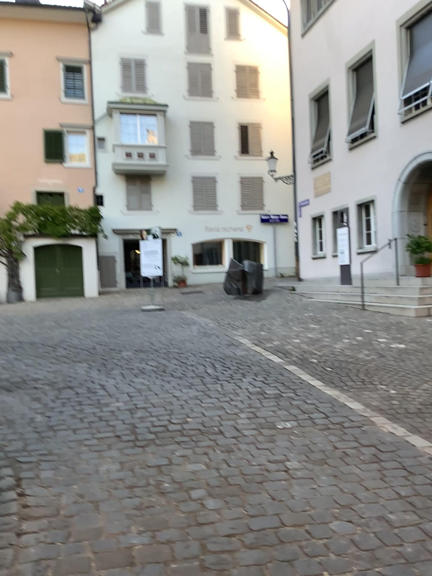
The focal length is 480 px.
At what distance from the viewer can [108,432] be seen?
12.0 feet

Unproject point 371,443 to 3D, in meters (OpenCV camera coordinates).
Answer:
(1.12, 1.16, 3.43)

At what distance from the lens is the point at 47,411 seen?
13.7ft

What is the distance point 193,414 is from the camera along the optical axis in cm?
407

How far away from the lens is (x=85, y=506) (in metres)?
2.54

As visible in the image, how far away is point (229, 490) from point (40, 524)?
3.31ft

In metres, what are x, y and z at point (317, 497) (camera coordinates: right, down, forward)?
(0.56, 1.19, 2.64)

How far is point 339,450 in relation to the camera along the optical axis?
130 inches

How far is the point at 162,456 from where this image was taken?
126 inches

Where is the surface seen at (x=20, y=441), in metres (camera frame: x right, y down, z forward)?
(-1.43, 1.17, 3.50)

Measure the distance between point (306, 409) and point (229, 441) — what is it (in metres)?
1.00

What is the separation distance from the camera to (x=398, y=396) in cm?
454

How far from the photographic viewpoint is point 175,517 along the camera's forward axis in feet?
7.99

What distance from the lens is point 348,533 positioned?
7.56 ft
